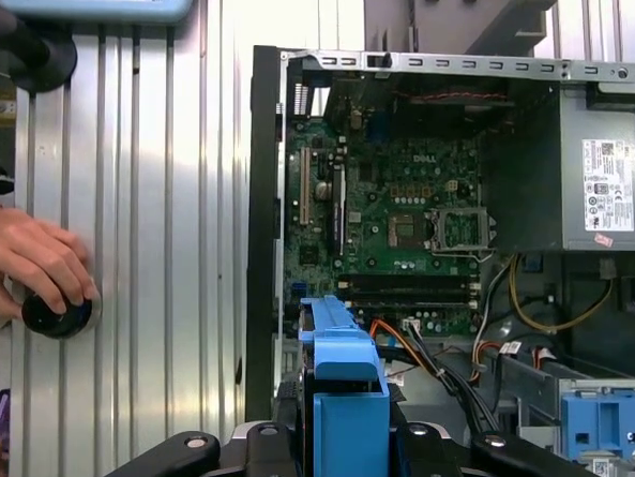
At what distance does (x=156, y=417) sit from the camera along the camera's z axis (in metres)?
0.479

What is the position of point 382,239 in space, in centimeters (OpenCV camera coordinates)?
(7.4, 0.1, 48.7)

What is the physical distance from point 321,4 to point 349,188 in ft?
0.767

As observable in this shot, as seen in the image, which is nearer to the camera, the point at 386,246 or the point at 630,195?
the point at 630,195

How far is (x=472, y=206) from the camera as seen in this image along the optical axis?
0.495m

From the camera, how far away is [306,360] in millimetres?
132

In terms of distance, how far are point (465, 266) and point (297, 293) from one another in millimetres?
196

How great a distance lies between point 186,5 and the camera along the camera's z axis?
47.4 cm

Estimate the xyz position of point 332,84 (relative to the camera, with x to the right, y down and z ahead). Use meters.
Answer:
(0.013, -0.132, 0.363)

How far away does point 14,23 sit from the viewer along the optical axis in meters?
0.426

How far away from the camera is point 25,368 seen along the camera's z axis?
47.3 centimetres

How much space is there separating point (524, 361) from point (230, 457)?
0.379 metres

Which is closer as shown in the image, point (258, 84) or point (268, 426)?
point (268, 426)

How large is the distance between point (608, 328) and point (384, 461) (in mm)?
409

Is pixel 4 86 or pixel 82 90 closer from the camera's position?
pixel 82 90

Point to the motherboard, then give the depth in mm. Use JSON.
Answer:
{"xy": [395, 212], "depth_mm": 489}

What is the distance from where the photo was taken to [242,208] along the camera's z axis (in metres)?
0.499

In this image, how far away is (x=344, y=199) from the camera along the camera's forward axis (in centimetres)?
41.5
